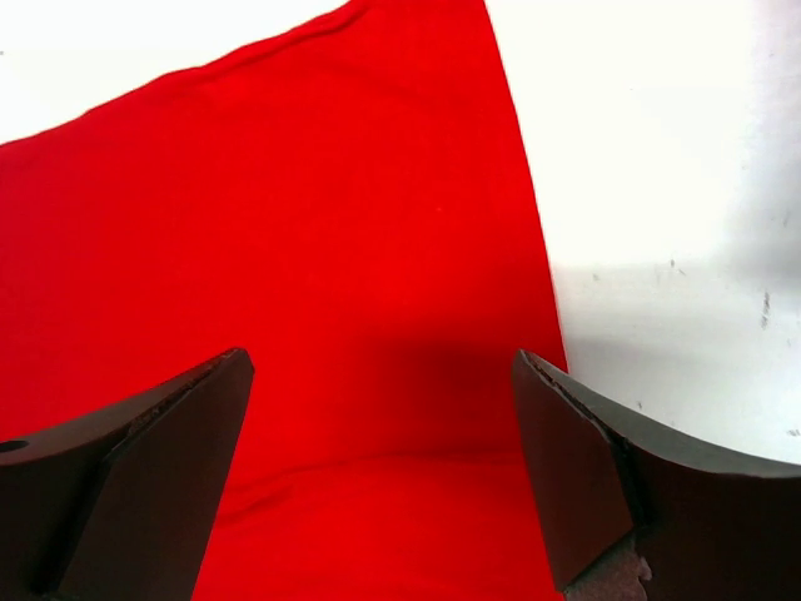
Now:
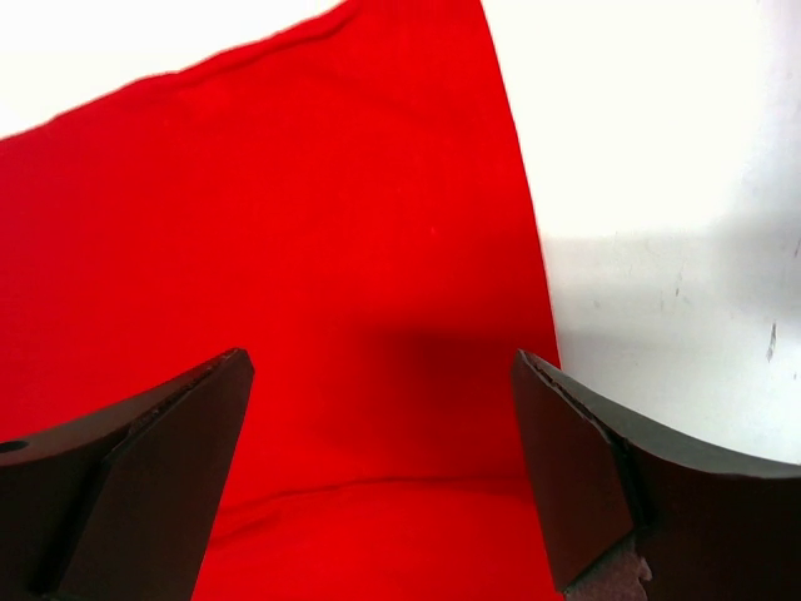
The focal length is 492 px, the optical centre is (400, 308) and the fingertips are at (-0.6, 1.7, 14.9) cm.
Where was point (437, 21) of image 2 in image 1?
[443, 16]
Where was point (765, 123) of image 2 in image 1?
[759, 112]
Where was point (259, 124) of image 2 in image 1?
[276, 114]
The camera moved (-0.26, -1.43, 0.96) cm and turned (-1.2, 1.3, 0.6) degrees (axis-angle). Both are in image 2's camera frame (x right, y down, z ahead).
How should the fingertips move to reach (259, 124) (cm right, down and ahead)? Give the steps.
Same point in image 1: (276, 114)
Lens distortion: small
Corrected for the turn = (276, 114) rotated by (1.2, -1.3, -0.6) degrees = (261, 102)
Parallax in y = 102 - 124 = -22 px
Pixels from centre = 102 - 308 = -206 px
Depth = (focal length × move down - pixels from centre × move ahead) / parallax = (492 × (-1.43) - (-206) × 0.96) / (-22) = (-703.56 - (-197.76)) / (-22) = -505.8 / (-22) = 23.0 cm
Right of the camera = (x - centre x) × depth / focal length = (259 - 400) × 23.0 / 492 = -6.6 cm
Down from the camera = (y - centre y) × depth / focal length = (124 - 308) × 23.0 / 492 = -8.6 cm
Offset = (right, down, depth) - fingertips = (-6.6, -8.6, 23.0) - (-0.6, 1.7, 14.9) = (-6.0, -10.3, 8.1) cm
Is that point where the fingertips would close? no
